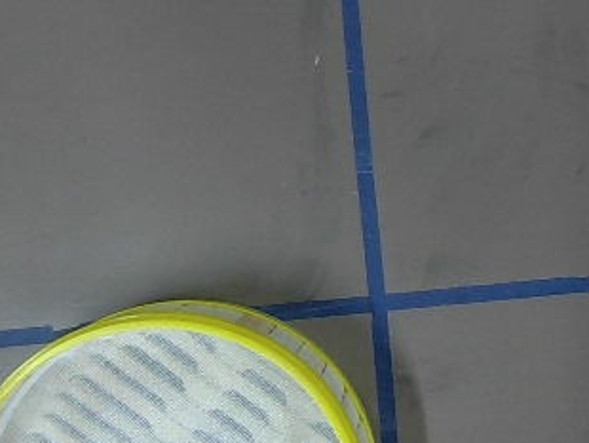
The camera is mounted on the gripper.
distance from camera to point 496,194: 50.3 centimeters.
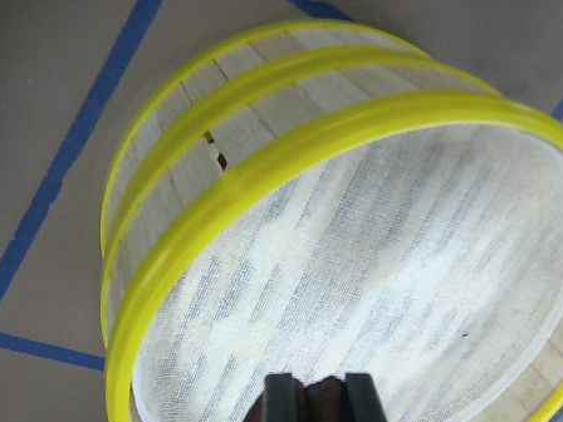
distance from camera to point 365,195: 23.8 centimeters.
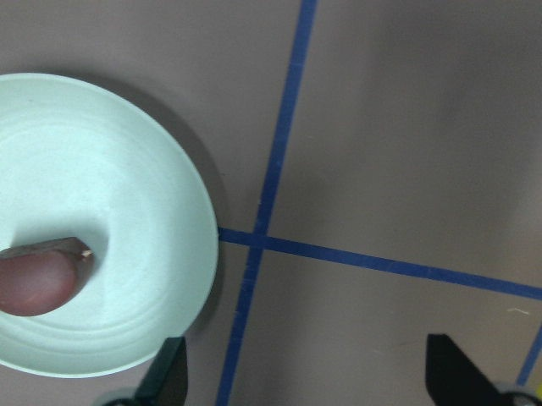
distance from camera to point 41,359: 27.1 centimeters.
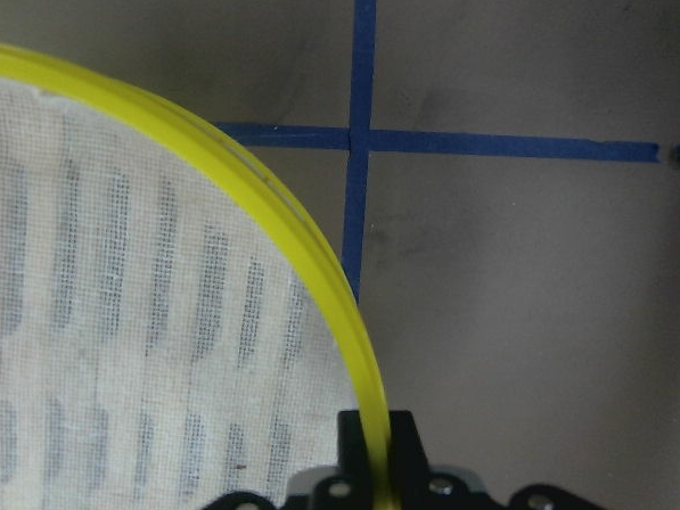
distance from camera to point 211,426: 17.2 centimeters.
